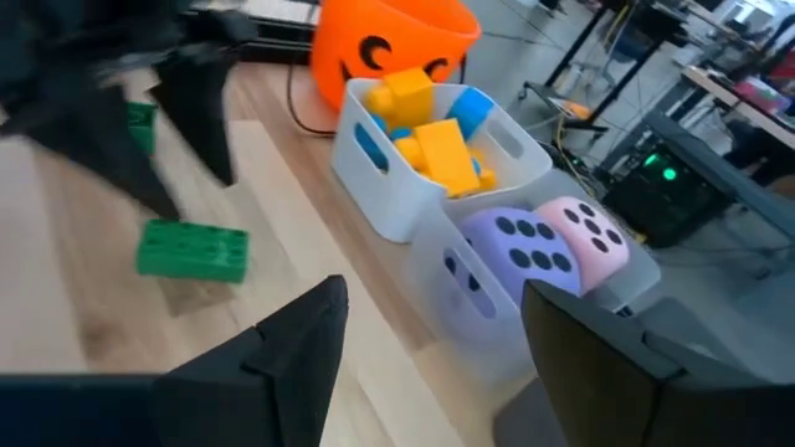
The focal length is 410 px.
Should the robot shift its gripper right or left to close the space between the gripper and the light-blue block at 470,109?
(A) right
(B) left
A
Does the green building block at 186,250 lie to the left of the claw here?
(A) No
(B) Yes
B
hey, quick one: if someone slid the light-blue block at 470,109 over to the green building block at 186,250, would it be getting closer to the camera or farther from it?
(A) farther
(B) closer
B
Looking at the frame, which way is the green building block at 186,250 from the light-blue block at 470,109, up or down?
(A) up
(B) down
B
